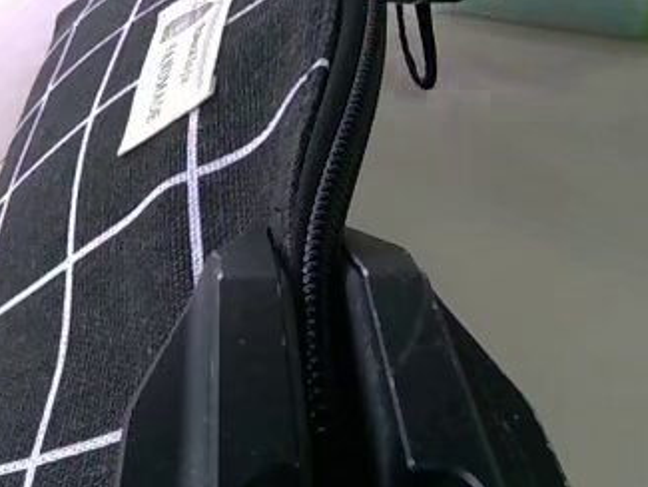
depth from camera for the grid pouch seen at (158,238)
0.132m.
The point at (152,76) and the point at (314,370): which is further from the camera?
The point at (152,76).
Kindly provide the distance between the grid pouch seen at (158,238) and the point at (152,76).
0.055m.
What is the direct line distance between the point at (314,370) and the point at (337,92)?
0.046m.
